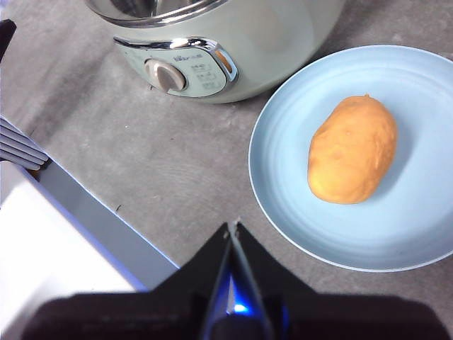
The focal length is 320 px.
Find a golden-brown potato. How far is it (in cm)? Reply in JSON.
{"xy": [352, 149], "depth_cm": 23.5}
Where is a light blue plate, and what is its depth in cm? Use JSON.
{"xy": [417, 234], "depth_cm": 24.8}
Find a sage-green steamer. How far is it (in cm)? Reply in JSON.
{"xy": [284, 43], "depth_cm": 27.9}
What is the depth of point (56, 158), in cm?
43.8
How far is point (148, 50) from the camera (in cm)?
27.4
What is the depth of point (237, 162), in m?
0.333
